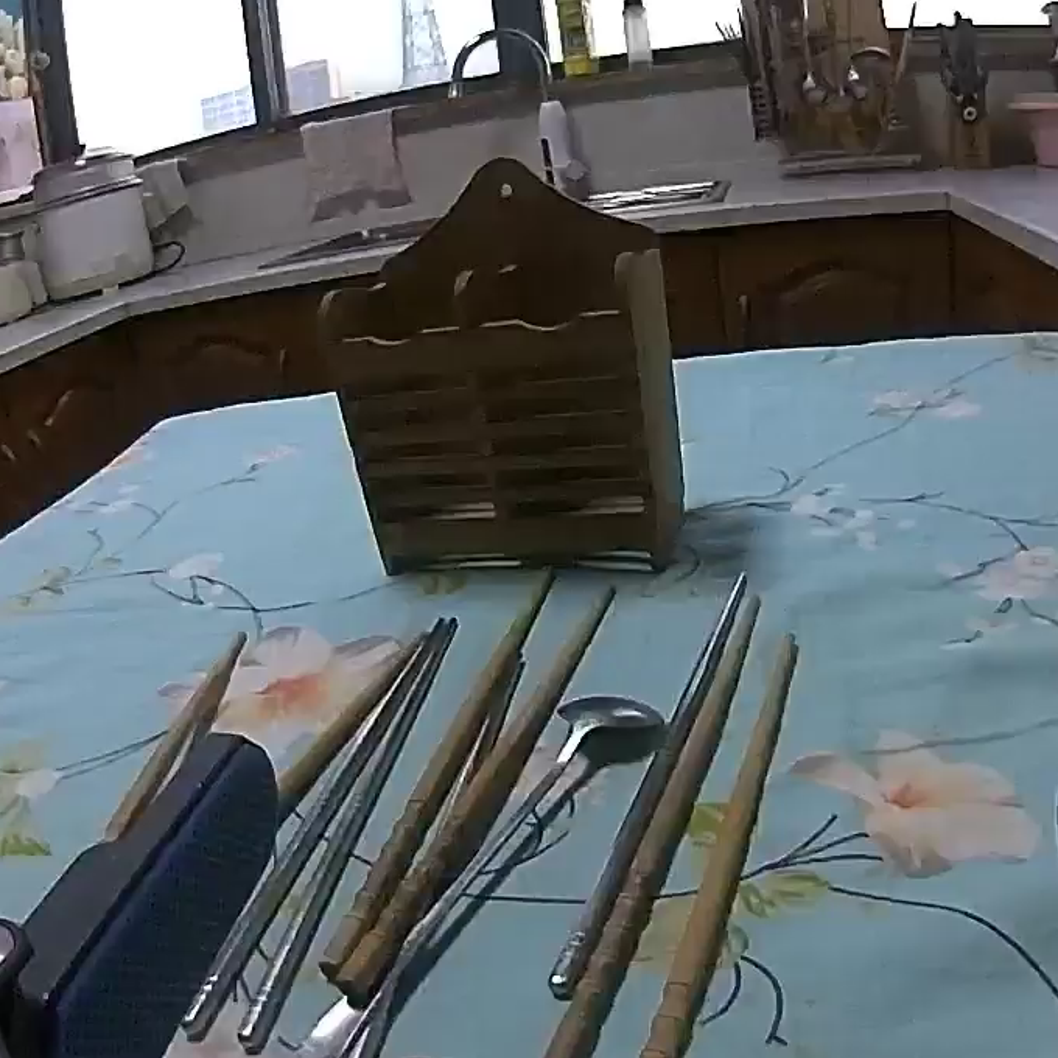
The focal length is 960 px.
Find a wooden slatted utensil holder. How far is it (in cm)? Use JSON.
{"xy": [506, 372], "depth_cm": 40.5}
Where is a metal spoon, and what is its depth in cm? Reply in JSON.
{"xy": [610, 730], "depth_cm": 31.0}
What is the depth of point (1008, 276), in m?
1.036
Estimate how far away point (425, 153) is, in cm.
193.0
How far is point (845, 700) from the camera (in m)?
0.309
